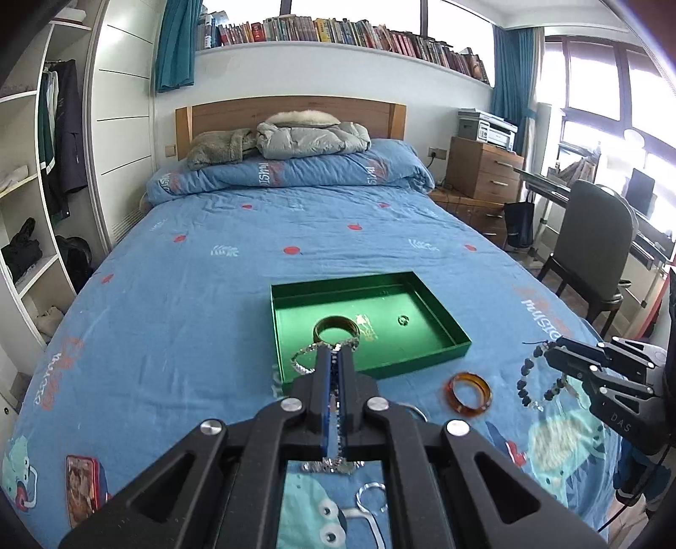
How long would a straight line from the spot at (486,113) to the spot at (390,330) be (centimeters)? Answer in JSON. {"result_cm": 185}
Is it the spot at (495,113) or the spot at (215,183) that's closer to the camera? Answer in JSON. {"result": "spot at (215,183)"}
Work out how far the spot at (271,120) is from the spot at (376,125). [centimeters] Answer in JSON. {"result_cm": 73}
